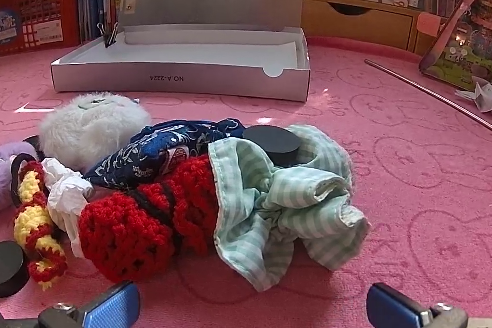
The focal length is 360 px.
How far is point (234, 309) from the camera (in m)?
0.165
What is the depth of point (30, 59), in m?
0.522
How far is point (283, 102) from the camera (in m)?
0.359
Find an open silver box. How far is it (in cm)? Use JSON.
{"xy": [184, 77], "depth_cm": 35.2}
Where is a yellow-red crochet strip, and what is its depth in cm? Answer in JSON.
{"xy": [37, 222], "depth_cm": 17.1}
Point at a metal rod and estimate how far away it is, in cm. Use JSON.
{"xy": [430, 92], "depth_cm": 42.2}
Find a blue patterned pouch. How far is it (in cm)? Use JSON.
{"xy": [160, 157], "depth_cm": 17.2}
